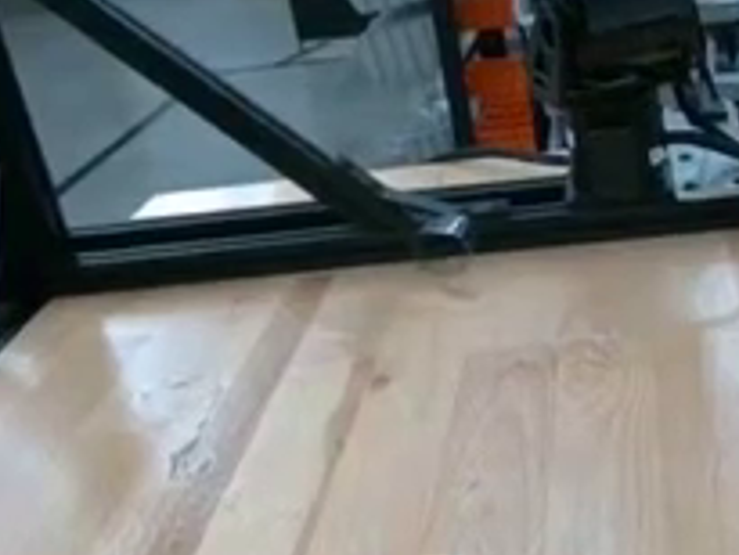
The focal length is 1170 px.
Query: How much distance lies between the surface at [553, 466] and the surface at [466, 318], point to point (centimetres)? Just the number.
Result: 17
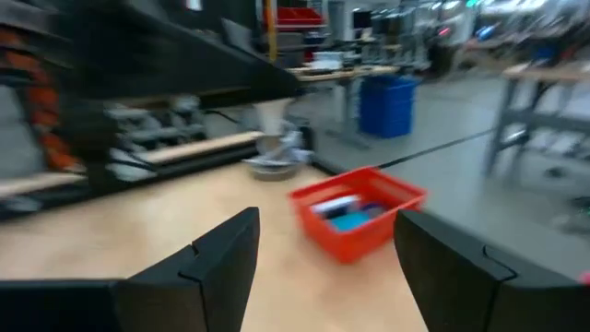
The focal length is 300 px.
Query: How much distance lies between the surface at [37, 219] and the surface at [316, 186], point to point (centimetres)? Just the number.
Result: 43
